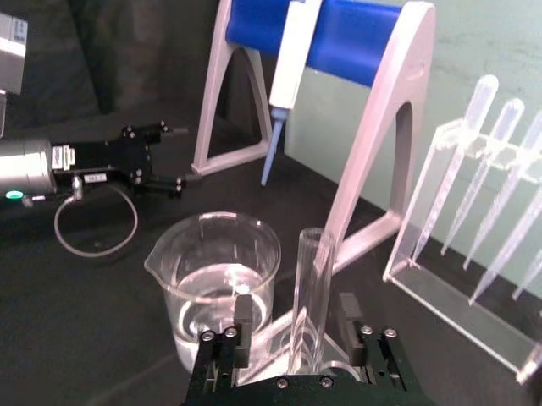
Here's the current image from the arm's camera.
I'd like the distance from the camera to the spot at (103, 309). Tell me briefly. The depth of the spot at (103, 309) is 0.343 m.
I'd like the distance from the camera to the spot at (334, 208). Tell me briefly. The depth of the spot at (334, 208) is 0.356 m.
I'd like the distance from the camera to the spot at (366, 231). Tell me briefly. The depth of the spot at (366, 231) is 0.448 m.
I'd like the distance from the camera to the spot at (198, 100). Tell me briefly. The depth of the spot at (198, 100) is 0.836 m.
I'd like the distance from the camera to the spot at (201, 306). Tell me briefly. The depth of the spot at (201, 306) is 0.229 m.
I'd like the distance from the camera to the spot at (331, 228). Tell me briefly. The depth of the spot at (331, 228) is 0.364 m.
